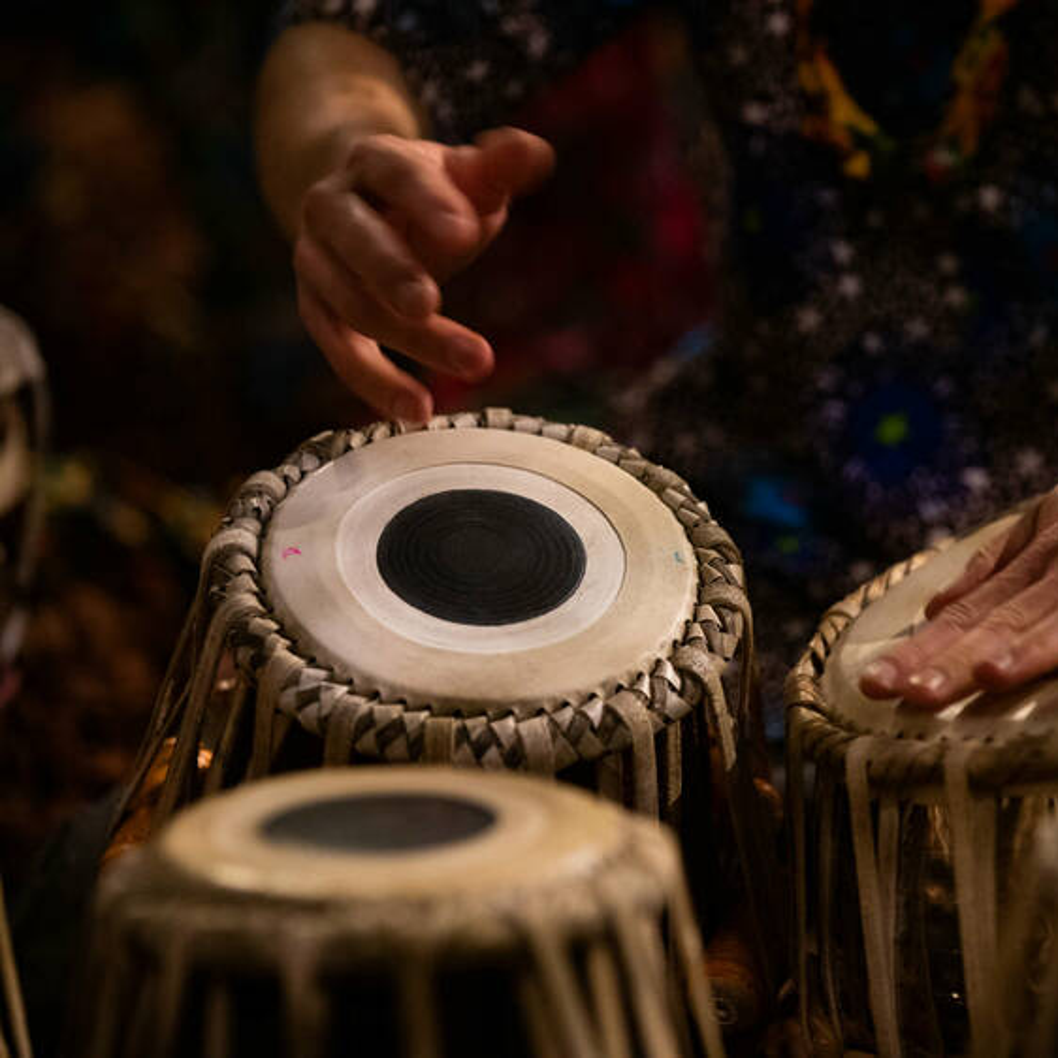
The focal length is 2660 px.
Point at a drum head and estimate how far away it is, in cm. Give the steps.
Pixel: (394, 836)
Edges: (157, 840), (624, 829)
Apparent span = √((624 - 157)² + (840 - 829)²) = 467 px
Actual span ≈ 12.1 cm
Depth = focal length · actual span / apparent span = 2660 · 12.1 / 467 = 68.9 cm
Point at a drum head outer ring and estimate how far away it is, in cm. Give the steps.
Pixel: (390, 897)
Edges: (102, 891), (678, 863)
Apparent span = √((678 - 102)² + (891 - 863)²) = 577 px
Actual span ≈ 14.6 cm
Depth = focal length · actual span / apparent span = 2660 · 14.6 / 577 = 67.3 cm
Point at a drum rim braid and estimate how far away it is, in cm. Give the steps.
Pixel: (505, 725)
Edges: (200, 607), (748, 635)
Apparent span = √((748 - 200)² + (635 - 607)²) = 549 px
Actual span ≈ 18.0 cm
Depth = focal length · actual span / apparent span = 2660 · 18.0 / 549 = 87.2 cm
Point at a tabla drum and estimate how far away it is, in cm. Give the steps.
Pixel: (471, 629)
Edges: (194, 601), (748, 657)
Apparent span = √((748 - 194)² + (657 - 601)²) = 557 px
Actual span ≈ 18.6 cm
Depth = focal length · actual span / apparent span = 2660 · 18.6 / 557 = 88.8 cm
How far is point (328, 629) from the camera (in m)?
0.864
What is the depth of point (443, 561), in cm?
89.5
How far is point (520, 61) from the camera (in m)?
1.181
